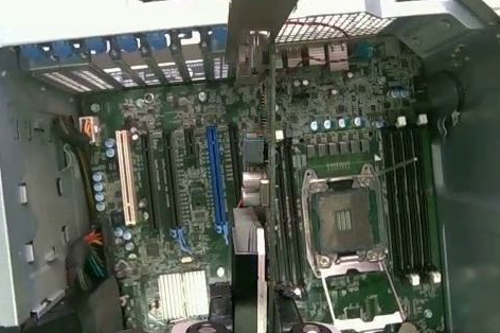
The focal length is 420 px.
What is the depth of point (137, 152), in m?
0.389
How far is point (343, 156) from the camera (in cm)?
39.5
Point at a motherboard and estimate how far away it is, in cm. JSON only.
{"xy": [180, 151], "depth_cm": 39.1}
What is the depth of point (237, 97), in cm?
39.2
